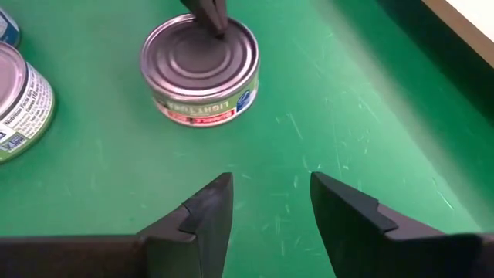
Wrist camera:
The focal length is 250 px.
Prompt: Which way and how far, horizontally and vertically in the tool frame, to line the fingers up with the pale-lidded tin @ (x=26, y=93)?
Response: 15.4 cm left; 2.8 cm up

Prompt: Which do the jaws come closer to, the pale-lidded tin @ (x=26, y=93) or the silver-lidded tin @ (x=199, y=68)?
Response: silver-lidded tin

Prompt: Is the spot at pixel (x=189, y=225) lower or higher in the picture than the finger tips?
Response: lower

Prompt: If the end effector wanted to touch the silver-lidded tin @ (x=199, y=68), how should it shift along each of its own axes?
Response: 4.5 cm left; 4.1 cm up; 8.0 cm forward

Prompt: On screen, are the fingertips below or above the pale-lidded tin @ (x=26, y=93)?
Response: below

